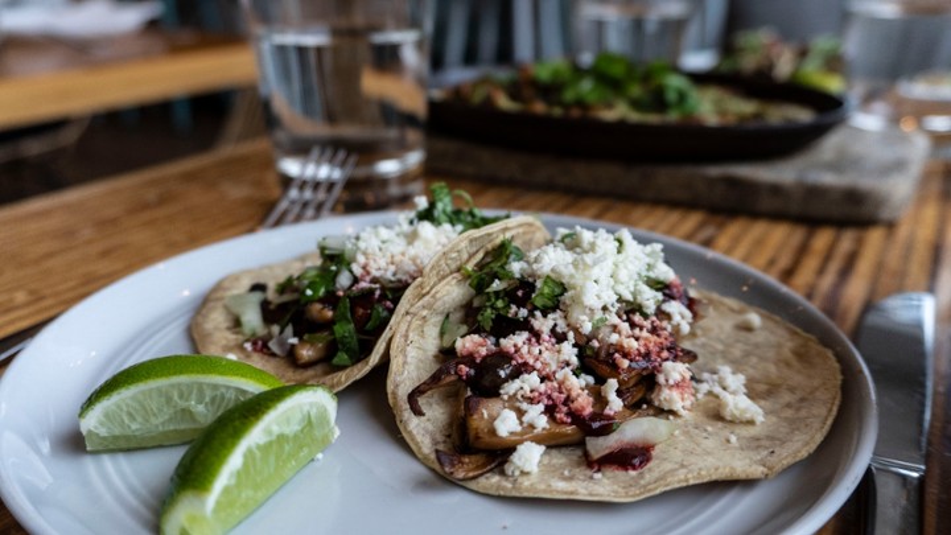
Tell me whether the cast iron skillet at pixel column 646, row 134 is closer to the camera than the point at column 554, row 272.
no
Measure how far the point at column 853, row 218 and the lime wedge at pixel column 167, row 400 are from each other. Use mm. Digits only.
340
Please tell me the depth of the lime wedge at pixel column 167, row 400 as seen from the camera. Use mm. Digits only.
335
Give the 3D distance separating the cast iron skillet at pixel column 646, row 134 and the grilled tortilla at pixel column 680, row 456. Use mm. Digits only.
242
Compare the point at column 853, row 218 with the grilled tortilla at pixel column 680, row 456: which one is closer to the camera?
grilled tortilla at pixel column 680, row 456
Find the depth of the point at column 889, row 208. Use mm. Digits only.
525
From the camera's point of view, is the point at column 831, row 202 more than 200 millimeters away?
yes
